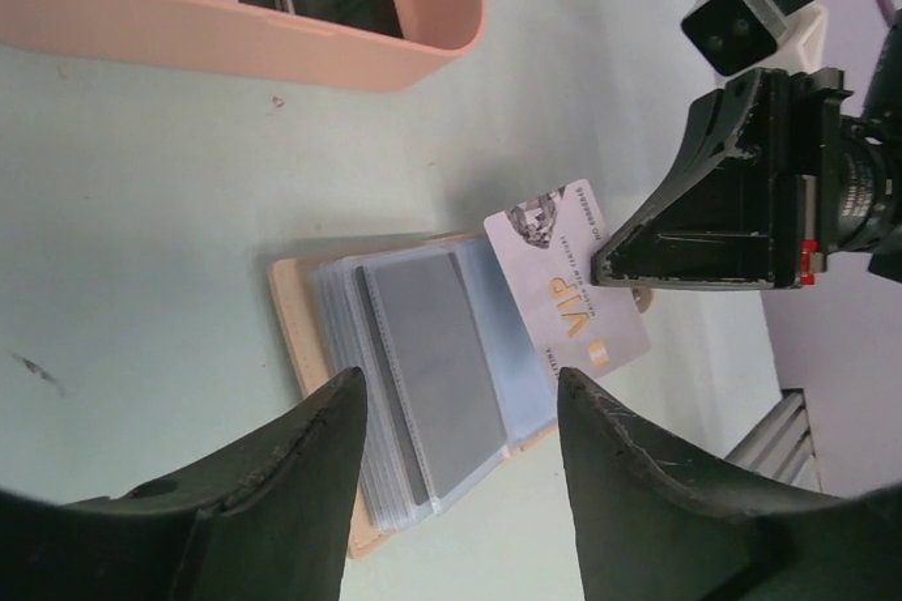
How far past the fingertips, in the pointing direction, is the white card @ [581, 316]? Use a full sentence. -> Ignoring sideways offset, the white card @ [581, 316] is ahead of the fingertips along the gripper's pointing direction by 8.0cm.
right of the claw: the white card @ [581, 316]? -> yes
